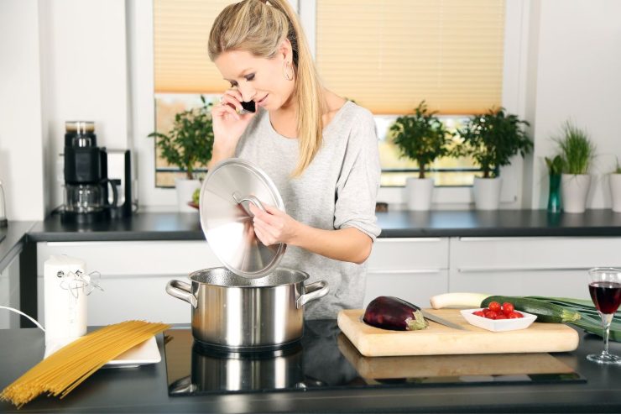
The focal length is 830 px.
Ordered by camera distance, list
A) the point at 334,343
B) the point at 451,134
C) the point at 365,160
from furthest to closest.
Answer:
the point at 451,134, the point at 365,160, the point at 334,343

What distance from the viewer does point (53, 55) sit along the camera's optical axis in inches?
140

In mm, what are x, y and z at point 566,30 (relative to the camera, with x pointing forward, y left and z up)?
(3895, -1206, 831)

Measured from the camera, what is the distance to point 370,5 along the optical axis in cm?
390

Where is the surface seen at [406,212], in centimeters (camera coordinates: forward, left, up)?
(386, -45, -2)

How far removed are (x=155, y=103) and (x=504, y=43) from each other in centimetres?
171

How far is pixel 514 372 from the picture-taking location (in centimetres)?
153

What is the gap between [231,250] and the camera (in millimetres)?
1660

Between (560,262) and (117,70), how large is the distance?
6.75 ft

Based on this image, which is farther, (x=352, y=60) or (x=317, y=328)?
(x=352, y=60)

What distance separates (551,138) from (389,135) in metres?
0.77

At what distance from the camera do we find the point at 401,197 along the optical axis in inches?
159

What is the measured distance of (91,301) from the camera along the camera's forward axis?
3.19 m

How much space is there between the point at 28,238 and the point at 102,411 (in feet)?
6.20

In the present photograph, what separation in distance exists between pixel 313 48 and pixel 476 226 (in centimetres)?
119

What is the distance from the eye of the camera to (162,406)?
1365 mm

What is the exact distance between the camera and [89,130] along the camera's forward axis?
11.4 feet

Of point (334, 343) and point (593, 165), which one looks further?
point (593, 165)

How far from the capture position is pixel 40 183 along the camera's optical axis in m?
3.39

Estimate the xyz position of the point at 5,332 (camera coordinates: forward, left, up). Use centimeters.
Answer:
(179, 66, -27)

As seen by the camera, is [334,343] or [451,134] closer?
[334,343]

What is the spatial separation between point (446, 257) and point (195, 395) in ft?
6.83

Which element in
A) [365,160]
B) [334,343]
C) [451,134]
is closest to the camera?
[334,343]
